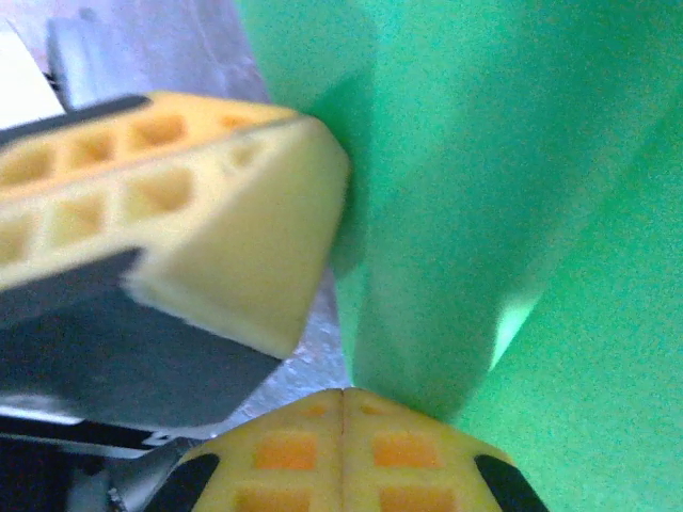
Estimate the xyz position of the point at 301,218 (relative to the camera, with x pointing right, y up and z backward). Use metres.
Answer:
(-0.007, 0.006, -0.069)

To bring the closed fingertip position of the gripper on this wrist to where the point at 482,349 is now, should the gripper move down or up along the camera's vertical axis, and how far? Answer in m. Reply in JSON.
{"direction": "up", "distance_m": 0.020}

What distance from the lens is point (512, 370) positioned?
2.54 inches

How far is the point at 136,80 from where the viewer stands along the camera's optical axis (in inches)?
6.16

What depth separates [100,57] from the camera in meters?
0.182

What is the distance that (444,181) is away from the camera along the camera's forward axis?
0.200ft

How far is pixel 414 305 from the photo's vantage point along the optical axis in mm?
72

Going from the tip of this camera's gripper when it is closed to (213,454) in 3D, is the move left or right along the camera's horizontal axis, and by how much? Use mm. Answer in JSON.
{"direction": "left", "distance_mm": 21}

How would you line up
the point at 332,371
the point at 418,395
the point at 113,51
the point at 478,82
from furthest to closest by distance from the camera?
the point at 113,51
the point at 332,371
the point at 418,395
the point at 478,82

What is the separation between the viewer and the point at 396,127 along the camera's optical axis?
66 millimetres

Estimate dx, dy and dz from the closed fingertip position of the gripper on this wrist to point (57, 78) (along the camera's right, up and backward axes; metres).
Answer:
(-0.197, 0.154, -0.188)

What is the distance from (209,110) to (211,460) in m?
0.060

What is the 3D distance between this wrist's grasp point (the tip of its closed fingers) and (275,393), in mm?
74

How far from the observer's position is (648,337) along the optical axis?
49 mm

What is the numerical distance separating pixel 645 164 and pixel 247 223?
0.163ft

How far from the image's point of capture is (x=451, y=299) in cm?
6.6

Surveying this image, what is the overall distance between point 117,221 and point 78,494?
0.231 ft

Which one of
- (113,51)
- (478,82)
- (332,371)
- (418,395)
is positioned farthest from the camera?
(113,51)

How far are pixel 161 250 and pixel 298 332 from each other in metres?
0.028

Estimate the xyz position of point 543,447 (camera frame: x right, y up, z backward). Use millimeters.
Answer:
(32, -31, -66)

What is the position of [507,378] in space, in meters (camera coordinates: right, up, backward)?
(0.026, -0.020, -0.066)

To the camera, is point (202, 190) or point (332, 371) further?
point (332, 371)

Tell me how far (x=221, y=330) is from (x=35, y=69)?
306 mm

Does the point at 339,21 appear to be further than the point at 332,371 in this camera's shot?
No

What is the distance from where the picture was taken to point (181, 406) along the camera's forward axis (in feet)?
0.248

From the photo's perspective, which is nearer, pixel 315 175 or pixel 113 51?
pixel 315 175

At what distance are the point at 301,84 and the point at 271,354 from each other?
5.1 cm
